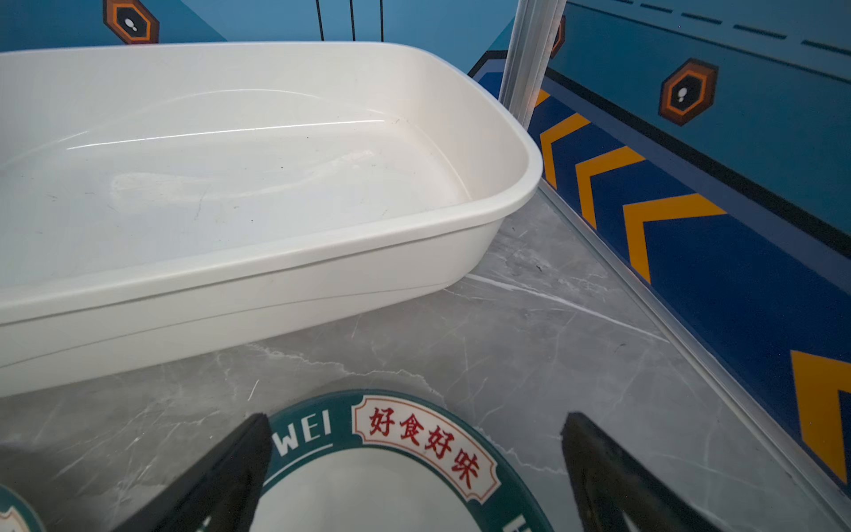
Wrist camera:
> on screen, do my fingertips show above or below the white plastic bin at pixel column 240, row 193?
below
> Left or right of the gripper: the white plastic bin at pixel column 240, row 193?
left
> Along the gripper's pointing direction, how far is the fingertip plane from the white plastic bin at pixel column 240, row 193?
~8.9 in
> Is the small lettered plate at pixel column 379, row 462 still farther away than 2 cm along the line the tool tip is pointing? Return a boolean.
true
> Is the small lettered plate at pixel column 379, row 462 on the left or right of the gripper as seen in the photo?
left
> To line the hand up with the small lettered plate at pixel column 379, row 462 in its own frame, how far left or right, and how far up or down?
left: 0.7 in, down: 2.8 in
